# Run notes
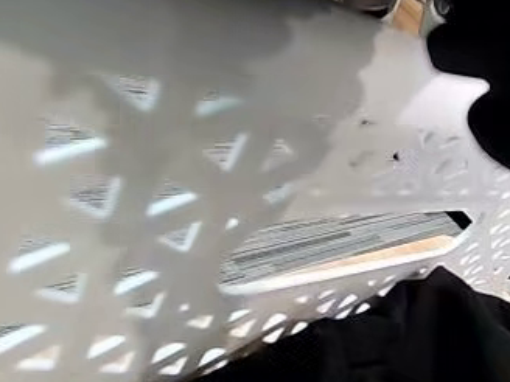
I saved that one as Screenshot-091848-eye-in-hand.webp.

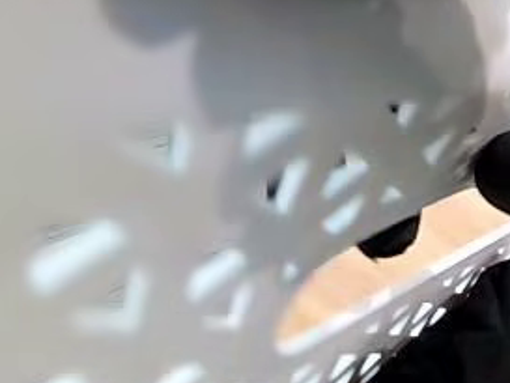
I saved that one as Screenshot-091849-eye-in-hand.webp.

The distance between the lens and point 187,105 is 61 mm.
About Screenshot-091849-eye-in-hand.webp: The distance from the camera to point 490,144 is 105 mm.
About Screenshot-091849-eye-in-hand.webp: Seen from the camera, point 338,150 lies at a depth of 81 mm.
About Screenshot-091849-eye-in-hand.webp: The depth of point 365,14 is 68 mm.
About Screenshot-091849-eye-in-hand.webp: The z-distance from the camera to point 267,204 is 76 mm.
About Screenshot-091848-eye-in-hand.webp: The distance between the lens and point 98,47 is 67 mm.
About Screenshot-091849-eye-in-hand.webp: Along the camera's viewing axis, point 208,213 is 69 mm out.
